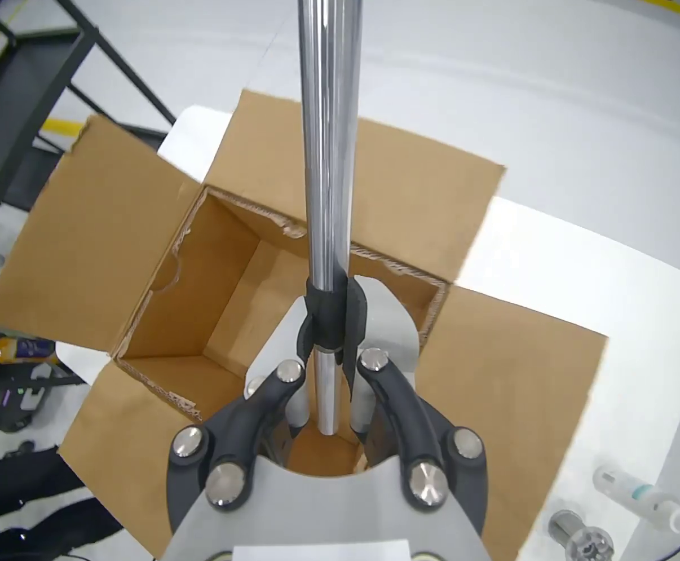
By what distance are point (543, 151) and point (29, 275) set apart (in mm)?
1484

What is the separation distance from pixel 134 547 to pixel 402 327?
4.929ft

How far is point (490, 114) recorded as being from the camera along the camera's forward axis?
45.53 inches

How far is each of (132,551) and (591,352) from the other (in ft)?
5.048

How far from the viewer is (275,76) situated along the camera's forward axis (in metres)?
1.384

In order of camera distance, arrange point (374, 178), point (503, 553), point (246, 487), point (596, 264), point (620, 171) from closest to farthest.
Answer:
point (246, 487), point (503, 553), point (374, 178), point (596, 264), point (620, 171)

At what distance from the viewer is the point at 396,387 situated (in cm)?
7.7

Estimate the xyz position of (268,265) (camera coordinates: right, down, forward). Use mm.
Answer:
(-122, -18, 458)

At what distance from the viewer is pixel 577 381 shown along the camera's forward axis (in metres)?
0.199

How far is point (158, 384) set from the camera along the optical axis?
0.300 m

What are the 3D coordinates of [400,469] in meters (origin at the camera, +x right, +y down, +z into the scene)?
(0.014, 0.046, 0.064)

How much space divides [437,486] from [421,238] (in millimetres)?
232

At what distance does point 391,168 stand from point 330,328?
0.718 feet

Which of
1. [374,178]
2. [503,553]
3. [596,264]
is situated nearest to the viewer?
[503,553]

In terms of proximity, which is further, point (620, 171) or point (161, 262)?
point (620, 171)

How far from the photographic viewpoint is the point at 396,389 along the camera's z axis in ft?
0.251

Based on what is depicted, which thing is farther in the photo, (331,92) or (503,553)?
(503,553)

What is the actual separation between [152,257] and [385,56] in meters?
1.526

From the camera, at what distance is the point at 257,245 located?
0.470 m

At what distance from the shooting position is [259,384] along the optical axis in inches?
3.22

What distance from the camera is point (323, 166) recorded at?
0.089m

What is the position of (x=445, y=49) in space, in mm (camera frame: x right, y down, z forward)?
(499, -1097, 1275)

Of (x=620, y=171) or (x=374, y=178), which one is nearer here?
(x=374, y=178)
